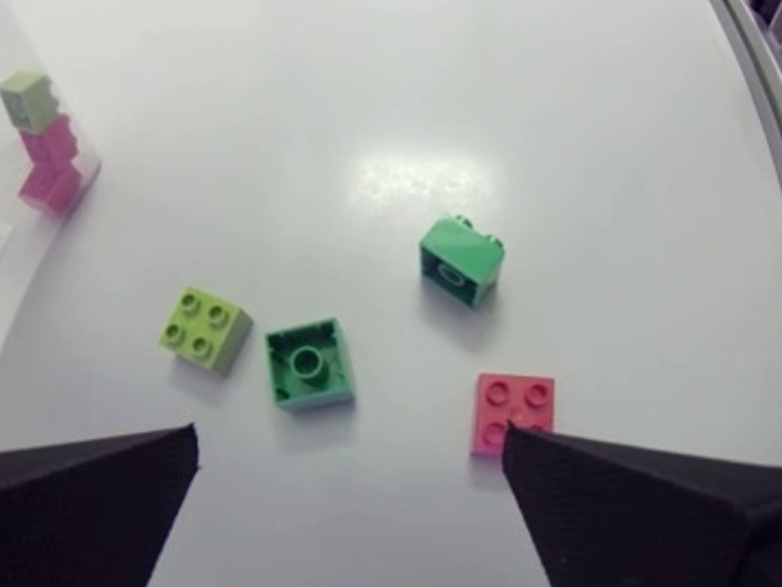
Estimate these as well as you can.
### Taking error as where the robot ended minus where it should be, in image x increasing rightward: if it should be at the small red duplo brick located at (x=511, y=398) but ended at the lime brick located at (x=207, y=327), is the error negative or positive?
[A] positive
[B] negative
B

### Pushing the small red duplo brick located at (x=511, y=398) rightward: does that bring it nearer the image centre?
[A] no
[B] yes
A

